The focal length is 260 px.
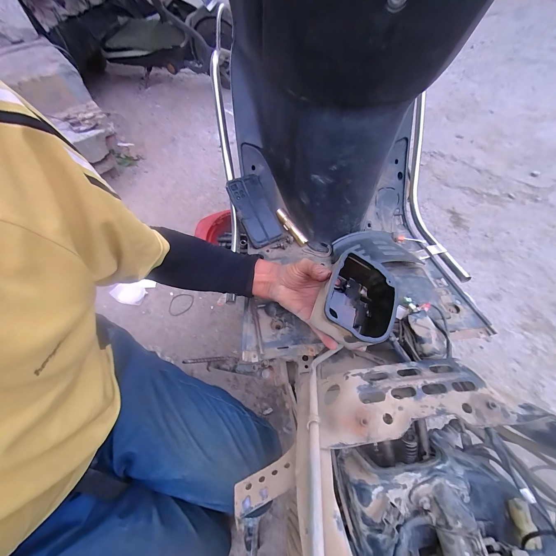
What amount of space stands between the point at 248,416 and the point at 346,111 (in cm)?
57.8

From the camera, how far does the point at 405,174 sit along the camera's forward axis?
2.132ft

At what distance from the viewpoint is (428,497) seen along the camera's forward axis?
0.287 m

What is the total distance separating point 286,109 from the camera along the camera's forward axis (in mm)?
463

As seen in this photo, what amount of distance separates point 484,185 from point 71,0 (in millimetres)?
2106

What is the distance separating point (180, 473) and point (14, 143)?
472 millimetres

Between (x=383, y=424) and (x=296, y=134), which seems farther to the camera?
(x=296, y=134)

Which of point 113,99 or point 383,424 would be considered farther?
point 113,99

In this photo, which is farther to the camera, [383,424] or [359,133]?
[359,133]

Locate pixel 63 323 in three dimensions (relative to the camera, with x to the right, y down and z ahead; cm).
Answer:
(-19.8, 4.2, 24.0)

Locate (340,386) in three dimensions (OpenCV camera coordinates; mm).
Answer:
(82, 143, 340)

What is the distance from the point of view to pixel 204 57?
1319mm

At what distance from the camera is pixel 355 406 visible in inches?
12.49

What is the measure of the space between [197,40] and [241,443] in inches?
65.58

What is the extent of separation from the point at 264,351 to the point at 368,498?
8.89 inches

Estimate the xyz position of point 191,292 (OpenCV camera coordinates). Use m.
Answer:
(-0.289, 0.048, 0.870)

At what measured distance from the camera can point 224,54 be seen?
0.565 meters

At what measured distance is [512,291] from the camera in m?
0.847

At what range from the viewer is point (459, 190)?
111.1 cm

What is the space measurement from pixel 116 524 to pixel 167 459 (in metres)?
0.111

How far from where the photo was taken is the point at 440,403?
1.029 feet

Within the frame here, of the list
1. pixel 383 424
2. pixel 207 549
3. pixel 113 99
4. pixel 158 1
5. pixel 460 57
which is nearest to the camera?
pixel 383 424

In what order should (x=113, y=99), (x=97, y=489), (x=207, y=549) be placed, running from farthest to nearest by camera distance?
(x=113, y=99) → (x=207, y=549) → (x=97, y=489)
